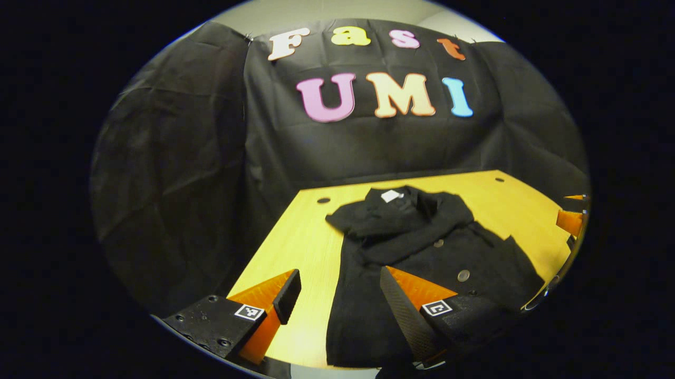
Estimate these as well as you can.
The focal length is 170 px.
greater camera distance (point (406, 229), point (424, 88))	point (424, 88)
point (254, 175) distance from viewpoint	811 millimetres
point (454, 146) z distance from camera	725 millimetres
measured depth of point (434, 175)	826 millimetres
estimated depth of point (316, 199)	613 millimetres
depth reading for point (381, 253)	284 millimetres
